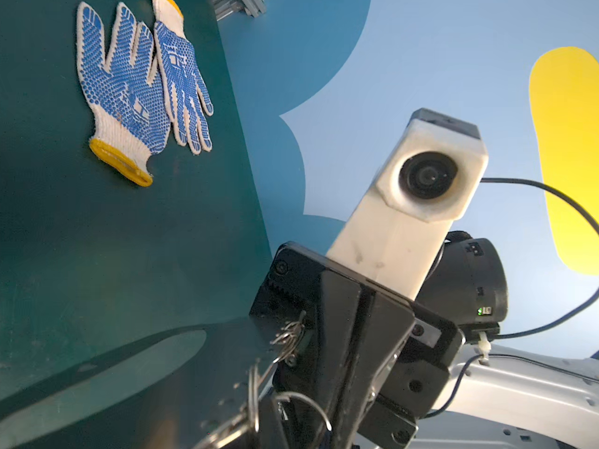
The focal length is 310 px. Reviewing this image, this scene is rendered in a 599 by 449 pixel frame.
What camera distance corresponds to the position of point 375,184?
14.7 centimetres

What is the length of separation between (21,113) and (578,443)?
0.52 meters

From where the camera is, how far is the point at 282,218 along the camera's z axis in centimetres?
72.2

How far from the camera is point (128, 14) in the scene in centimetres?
36.4

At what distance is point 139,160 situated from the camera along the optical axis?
32.0 centimetres

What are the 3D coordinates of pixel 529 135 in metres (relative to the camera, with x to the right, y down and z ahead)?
(0.386, -0.141, 0.624)

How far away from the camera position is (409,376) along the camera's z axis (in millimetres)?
169

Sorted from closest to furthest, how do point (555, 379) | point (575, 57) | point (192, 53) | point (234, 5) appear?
1. point (555, 379)
2. point (192, 53)
3. point (575, 57)
4. point (234, 5)

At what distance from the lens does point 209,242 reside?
44.2cm

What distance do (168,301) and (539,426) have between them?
364mm

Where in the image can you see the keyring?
[254, 402]

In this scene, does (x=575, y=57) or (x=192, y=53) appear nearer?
(x=192, y=53)

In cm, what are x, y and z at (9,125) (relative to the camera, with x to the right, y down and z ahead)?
(-21.6, -6.9, 20.4)

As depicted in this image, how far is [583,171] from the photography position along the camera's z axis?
0.61 meters

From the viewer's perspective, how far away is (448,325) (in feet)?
0.58

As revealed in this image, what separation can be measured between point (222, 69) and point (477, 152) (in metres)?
0.61

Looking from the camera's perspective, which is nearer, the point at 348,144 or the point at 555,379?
the point at 555,379

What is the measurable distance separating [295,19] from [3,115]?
607 mm
